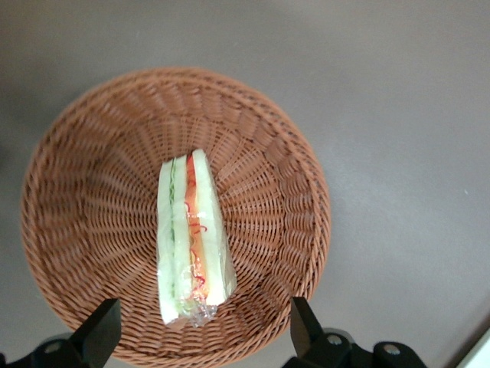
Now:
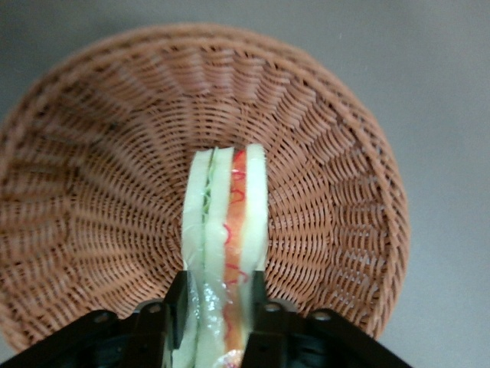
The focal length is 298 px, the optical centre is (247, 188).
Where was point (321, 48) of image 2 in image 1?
[224, 56]
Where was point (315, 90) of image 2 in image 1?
[216, 90]
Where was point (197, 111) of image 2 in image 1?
[149, 131]
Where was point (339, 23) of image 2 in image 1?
[231, 33]
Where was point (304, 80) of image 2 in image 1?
[205, 86]
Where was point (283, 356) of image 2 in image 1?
on the gripper
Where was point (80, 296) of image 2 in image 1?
[111, 289]
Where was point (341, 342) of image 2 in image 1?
on the gripper
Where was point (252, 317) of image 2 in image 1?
on the gripper
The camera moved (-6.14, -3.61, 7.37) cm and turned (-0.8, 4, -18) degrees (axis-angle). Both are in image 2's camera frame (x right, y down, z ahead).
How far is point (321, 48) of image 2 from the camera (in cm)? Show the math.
Same point in image 1: (224, 56)
Lens distortion: small
With the camera's turn undone = (224, 56) rotated by (0.8, -4, 18) degrees = (246, 47)
Shift in x = 246 − 321 = -75 px
Pixels from centre = 246 − 247 = -1 px
Depth = (focal length × move right − pixels from centre × move ahead) / shift = (298 × (-6.14) − (-1) × 7.37) / (-75) = (-1829.72 − (-7.37)) / (-75) = -1822.35 / (-75) = 24.3 cm
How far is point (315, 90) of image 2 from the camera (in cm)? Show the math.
Same point in image 1: (216, 90)
Lens distortion: small
With the camera's turn undone = (216, 90) rotated by (0.8, -4, 18) degrees = (228, 77)
Shift in x = 228 − 315 = -87 px
Pixels from centre = 228 − 247 = -19 px
Depth = (focal length × move right − pixels from centre × move ahead) / shift = (298 × (-6.14) − (-19) × 7.37) / (-87) = (-1829.72 − (-140.03)) / (-87) = -1689.69 / (-87) = 19.4 cm
